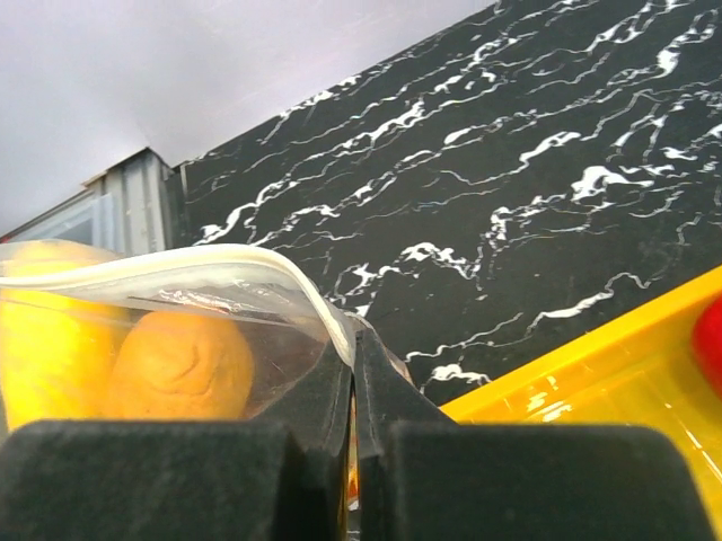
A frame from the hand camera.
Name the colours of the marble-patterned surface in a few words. Black with white veins
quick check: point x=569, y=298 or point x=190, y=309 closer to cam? Point x=190, y=309
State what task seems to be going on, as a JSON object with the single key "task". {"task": "handling a clear plastic bag with a gripper"}
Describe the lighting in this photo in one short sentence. The scene is brightly lit, with shiny reflections on the plastic surfaces.
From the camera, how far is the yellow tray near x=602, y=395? 31.4 centimetres
